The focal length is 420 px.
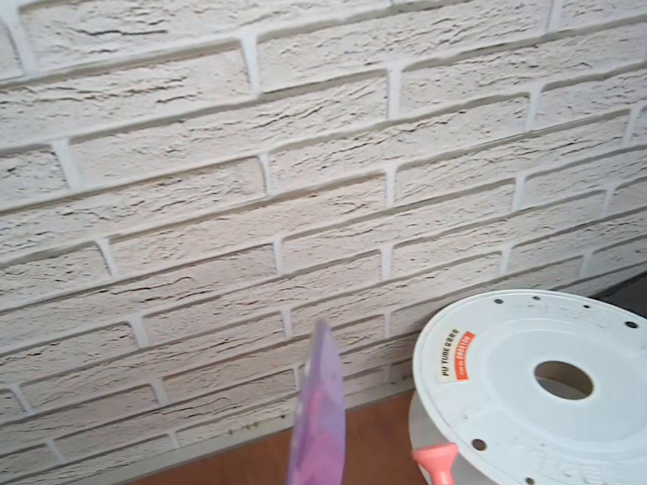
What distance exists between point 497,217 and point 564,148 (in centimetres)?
10.2

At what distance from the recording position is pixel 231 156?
0.403 m

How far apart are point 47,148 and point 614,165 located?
2.110ft

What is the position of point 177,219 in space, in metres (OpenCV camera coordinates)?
(-0.147, -0.020, 0.409)

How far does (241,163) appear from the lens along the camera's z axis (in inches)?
16.14

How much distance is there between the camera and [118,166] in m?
0.371

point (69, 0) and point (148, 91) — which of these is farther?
point (148, 91)

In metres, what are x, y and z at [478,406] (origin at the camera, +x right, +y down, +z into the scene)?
(0.158, 0.162, 0.443)

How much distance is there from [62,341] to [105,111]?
23.5cm

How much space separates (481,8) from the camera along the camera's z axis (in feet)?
1.412

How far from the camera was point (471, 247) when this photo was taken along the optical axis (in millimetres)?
562

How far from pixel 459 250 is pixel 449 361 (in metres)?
0.137

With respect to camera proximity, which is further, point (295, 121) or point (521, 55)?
point (521, 55)

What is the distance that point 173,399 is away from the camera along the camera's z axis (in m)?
0.504

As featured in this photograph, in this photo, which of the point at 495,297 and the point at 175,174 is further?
the point at 495,297

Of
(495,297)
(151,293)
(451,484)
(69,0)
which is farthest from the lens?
(495,297)

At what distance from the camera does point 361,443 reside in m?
0.524

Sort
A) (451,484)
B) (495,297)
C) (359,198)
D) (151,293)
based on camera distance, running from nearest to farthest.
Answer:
(451,484), (151,293), (359,198), (495,297)

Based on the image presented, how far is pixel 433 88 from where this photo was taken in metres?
0.448

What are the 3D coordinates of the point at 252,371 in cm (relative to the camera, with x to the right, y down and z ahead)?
(-9.4, 15.9, 52.9)

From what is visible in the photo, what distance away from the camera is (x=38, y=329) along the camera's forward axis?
0.407 meters

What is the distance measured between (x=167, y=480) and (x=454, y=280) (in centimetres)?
44.1

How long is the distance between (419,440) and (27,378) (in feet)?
1.521
